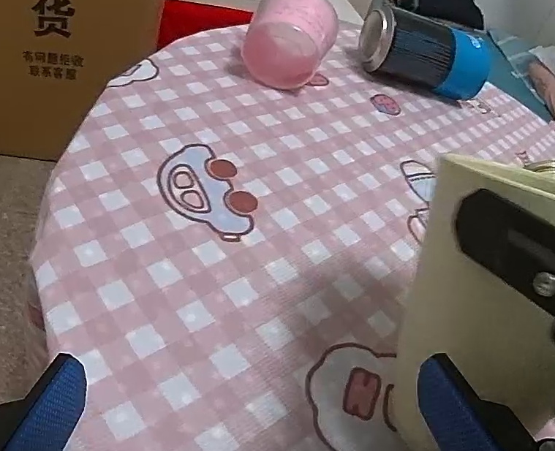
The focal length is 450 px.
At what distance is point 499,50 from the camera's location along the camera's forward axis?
65.34 inches

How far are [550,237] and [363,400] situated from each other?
0.115 metres

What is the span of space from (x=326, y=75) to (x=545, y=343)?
0.298m

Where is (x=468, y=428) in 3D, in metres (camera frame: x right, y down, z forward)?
(0.041, 0.043, 0.083)

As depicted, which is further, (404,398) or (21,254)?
(21,254)

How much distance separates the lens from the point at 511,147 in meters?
0.392

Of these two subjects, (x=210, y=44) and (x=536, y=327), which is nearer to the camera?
(x=536, y=327)

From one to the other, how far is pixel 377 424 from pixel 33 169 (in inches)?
46.76

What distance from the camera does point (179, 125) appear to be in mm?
262

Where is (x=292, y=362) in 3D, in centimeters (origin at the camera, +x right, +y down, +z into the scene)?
(0.7, 5.6, 18.0)

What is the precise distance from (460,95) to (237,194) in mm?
271

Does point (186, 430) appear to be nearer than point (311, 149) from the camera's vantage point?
Yes

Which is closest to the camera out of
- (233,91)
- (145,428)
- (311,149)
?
(145,428)

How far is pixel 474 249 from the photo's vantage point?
4.40 inches

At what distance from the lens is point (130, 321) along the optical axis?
17.1 cm

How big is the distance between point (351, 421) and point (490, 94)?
0.435 m

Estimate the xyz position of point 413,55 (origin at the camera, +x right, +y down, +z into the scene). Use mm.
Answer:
(118, -145, 355)

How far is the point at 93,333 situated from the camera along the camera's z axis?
0.162 metres

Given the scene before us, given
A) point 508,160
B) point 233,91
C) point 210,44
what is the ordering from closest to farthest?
point 233,91 → point 210,44 → point 508,160

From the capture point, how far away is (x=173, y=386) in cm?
15.8

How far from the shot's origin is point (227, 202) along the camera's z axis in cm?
23.1

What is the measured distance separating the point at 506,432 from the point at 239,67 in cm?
30.8

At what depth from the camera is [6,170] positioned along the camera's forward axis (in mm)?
1063
